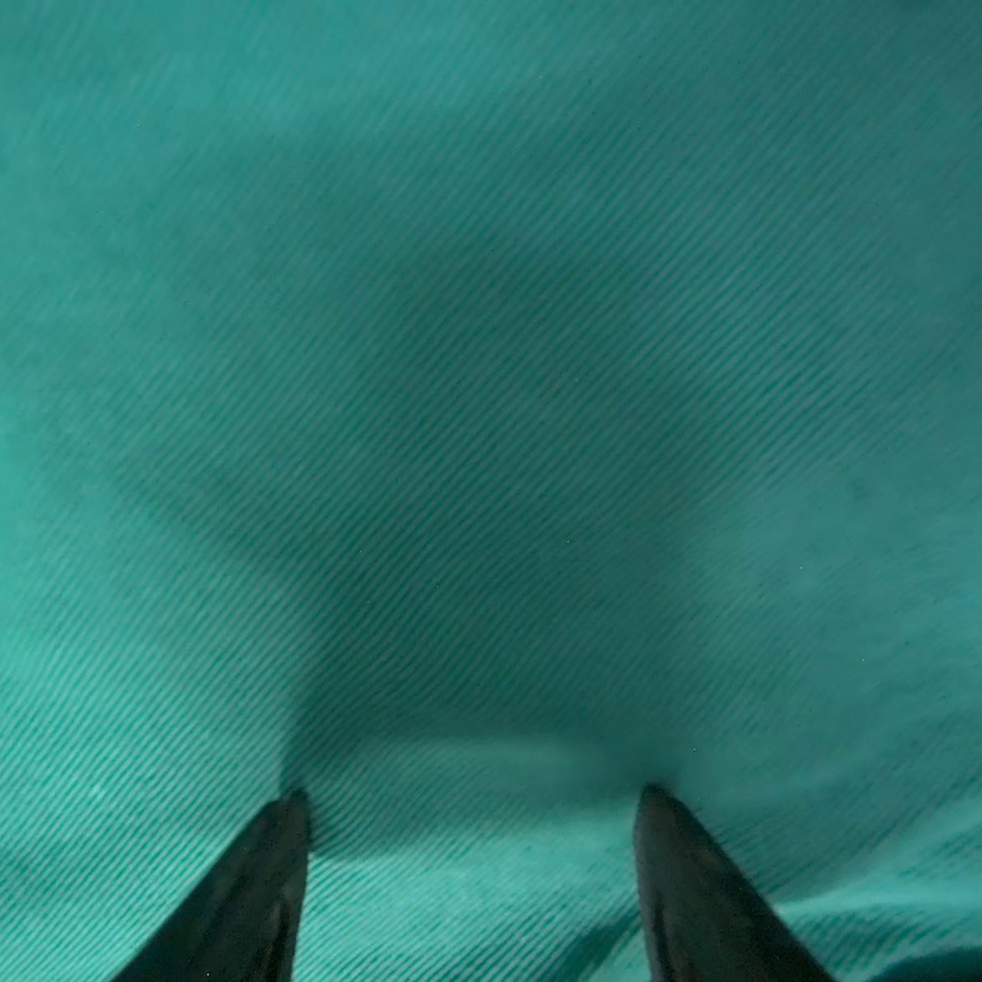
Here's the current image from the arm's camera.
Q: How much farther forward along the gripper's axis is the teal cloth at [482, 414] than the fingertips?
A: 18 mm
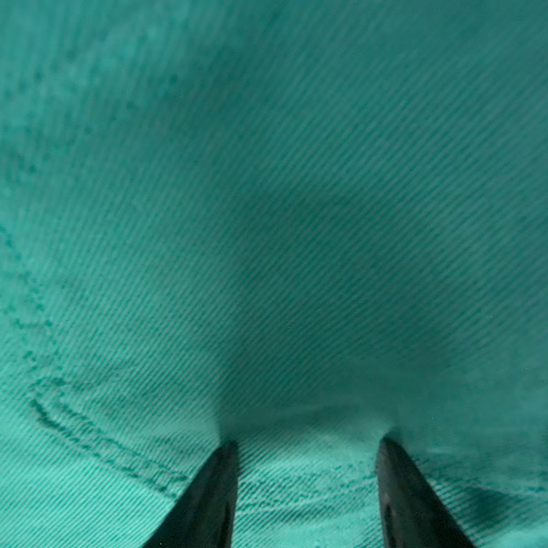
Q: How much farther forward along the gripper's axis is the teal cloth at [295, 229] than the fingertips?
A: 11 mm
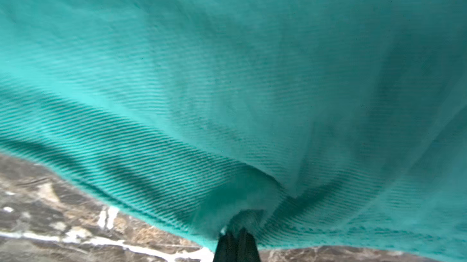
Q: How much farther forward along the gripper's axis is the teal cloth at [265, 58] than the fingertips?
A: 13 mm
